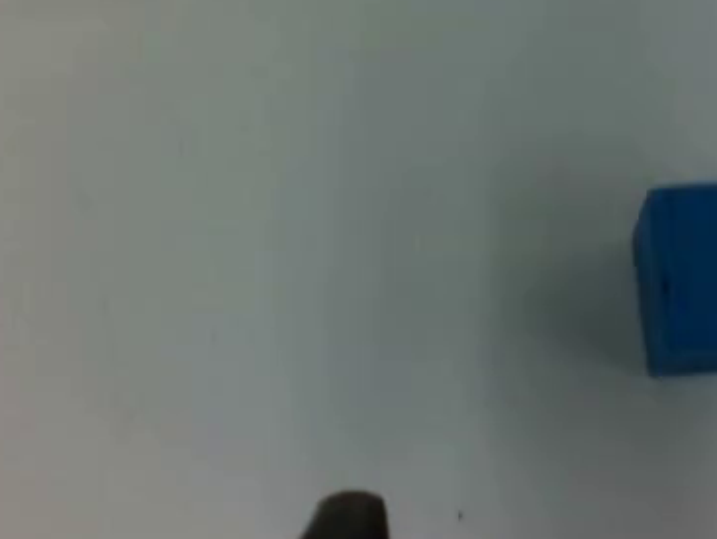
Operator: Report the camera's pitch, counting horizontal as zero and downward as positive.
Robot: Approx. 73 deg
